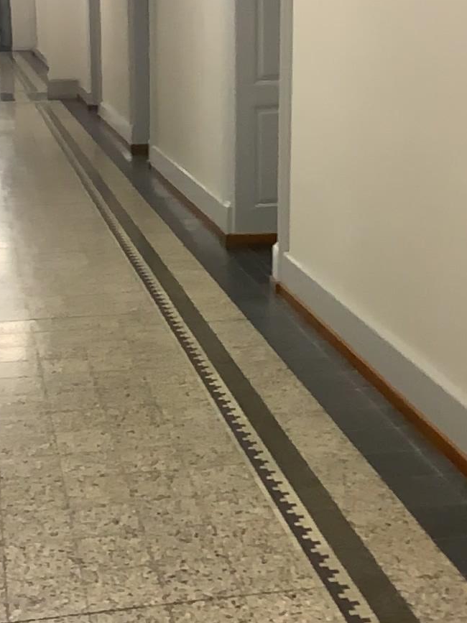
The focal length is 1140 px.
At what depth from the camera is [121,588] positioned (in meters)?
3.01

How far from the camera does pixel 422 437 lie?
397 centimetres

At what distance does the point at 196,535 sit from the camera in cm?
331

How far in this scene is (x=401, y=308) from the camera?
439 cm

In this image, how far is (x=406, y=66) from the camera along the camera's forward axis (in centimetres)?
409

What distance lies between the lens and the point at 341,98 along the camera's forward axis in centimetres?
476

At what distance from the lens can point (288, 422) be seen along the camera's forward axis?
4.11m

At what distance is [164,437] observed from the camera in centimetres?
398
